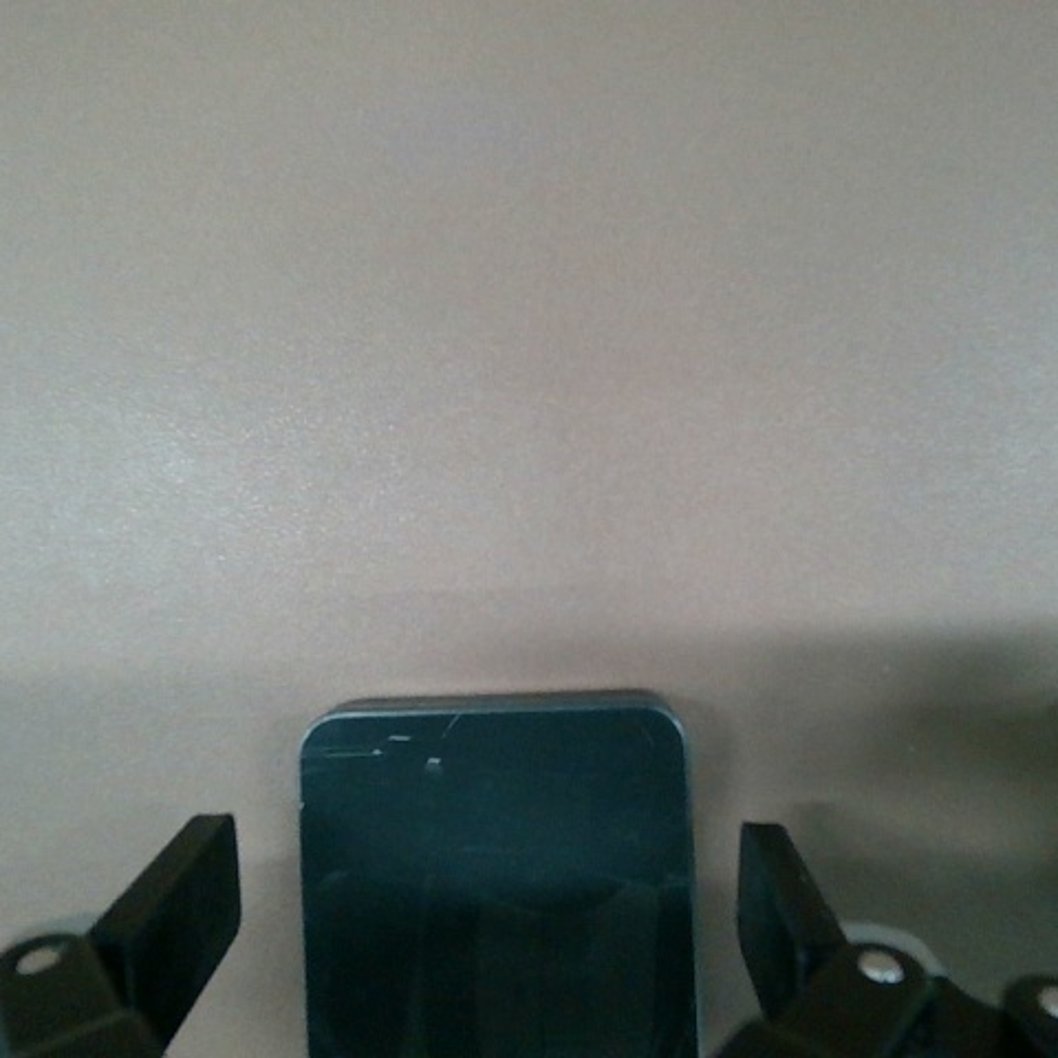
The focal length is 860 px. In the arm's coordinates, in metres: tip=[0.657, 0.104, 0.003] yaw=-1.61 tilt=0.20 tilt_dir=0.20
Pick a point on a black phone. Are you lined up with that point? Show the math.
Black phone: at (497, 882)
Spot straight below the gripper: (496, 842)
Gap right in the image ≈ 0.000 m
Gap up in the image ≈ -0.007 m
Image right, in the arm's axes = (cos(yaw), sin(yaw)) = (cos(-1.61), sin(-1.61)) = (-0.039, -0.999)
Image up, in the arm's axes = (-sin(yaw), cos(yaw)) = (0.999, -0.039)
Move = gap right × image right + gap up × image up = 0.000 × (-0.039, -0.999) + (-0.007) × (0.999, -0.039) = (-0.007, 0.000) m
Target = tip + move = (0.657, 0.104) + (-0.007, 0.000) = (0.650, 0.104) m
Distance to move = √((-0.007)² + 0.000²) = 0.007 m
Lined up (within 0.02 m)? 0.007 < 0.02, so yes
